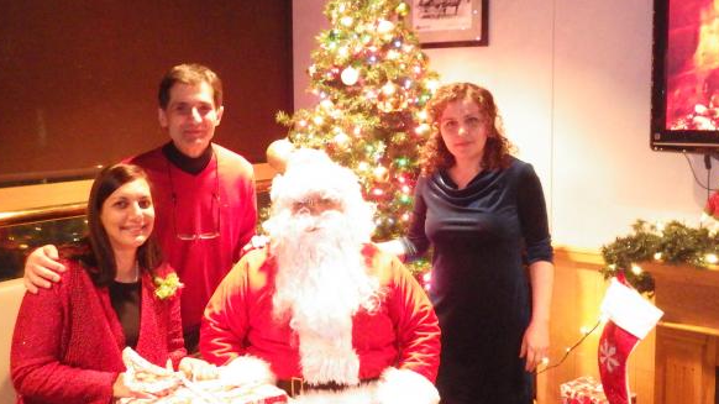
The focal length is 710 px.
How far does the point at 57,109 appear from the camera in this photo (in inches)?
132

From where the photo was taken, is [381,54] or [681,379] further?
[381,54]

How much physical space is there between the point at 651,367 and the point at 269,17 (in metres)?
3.01

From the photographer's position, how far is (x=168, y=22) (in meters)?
3.88

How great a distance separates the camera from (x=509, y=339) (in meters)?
2.46

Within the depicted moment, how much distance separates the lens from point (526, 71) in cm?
360

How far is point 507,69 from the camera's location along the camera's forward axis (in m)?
3.67

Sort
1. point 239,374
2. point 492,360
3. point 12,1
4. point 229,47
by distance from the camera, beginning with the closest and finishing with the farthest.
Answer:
point 239,374 → point 492,360 → point 12,1 → point 229,47

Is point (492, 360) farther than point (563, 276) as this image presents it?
No

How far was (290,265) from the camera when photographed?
84.1 inches

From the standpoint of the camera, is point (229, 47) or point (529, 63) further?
point (229, 47)

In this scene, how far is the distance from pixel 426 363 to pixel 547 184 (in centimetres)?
174

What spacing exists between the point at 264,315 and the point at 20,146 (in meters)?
1.77

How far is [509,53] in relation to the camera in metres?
3.65

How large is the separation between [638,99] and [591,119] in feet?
0.76

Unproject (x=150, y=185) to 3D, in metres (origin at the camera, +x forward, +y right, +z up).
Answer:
(2.23, -0.65, 0.05)

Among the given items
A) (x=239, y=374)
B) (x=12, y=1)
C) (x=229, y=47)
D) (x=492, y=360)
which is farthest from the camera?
(x=229, y=47)

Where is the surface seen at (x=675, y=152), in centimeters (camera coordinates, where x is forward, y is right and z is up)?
(313, 139, 22)

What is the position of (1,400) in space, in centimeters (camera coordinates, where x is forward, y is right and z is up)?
(256, -128, -71)

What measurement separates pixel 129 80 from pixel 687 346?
2888mm

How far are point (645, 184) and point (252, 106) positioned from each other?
7.83 ft

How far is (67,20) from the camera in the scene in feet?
11.0

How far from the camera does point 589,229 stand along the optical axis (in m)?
3.46
